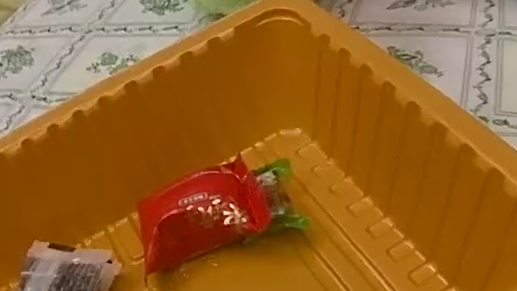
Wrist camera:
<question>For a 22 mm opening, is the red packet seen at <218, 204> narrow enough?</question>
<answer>no</answer>
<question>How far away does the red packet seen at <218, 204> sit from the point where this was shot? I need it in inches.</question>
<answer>11.1 in</answer>
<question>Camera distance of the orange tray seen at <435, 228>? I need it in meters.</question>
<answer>0.255 m</answer>
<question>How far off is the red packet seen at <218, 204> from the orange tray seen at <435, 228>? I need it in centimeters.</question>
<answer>9.5 cm</answer>
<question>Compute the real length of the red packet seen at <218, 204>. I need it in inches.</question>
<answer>2.3 in</answer>
